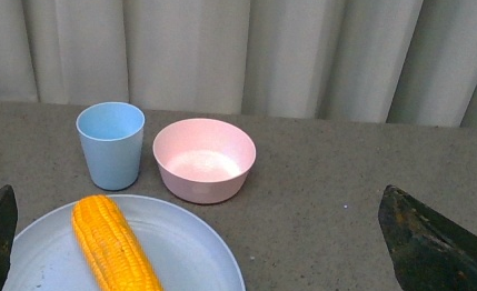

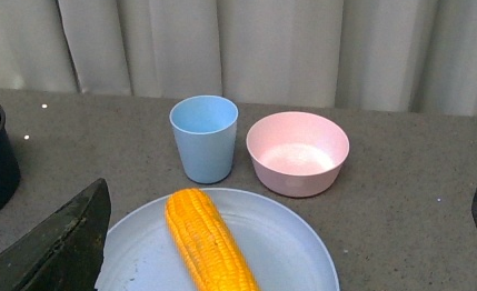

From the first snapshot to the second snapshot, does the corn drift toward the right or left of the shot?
right
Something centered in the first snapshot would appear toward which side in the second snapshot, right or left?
right
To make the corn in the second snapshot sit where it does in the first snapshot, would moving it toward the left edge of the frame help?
yes
